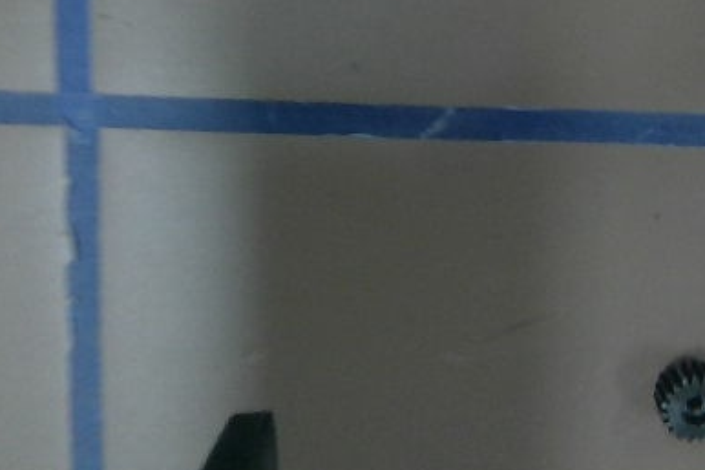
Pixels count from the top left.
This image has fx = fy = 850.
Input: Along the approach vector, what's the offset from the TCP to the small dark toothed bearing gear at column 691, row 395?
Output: 0.097m
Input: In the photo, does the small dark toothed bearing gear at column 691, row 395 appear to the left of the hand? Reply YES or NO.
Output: NO
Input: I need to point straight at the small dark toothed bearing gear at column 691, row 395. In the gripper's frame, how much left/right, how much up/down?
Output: 0.057m to the right, 0.038m down
